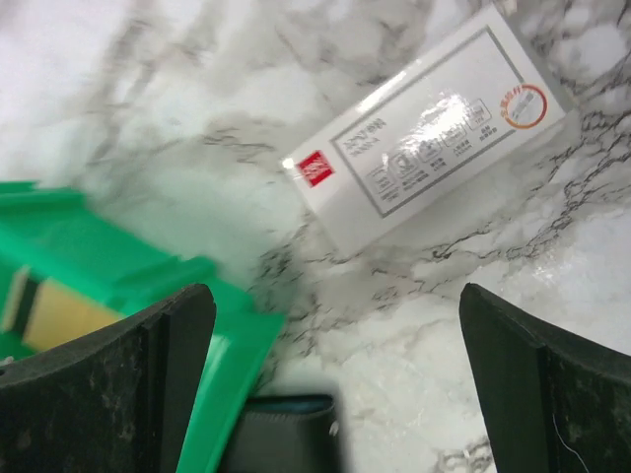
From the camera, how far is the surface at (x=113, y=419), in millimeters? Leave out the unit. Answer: 91
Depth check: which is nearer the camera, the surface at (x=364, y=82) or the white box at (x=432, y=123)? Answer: white box at (x=432, y=123)
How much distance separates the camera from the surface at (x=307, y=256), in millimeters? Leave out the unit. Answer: 235
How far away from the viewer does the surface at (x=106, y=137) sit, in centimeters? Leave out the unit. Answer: 25.4
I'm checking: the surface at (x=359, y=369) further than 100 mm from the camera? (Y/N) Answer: Y
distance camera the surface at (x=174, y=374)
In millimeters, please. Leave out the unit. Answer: 120
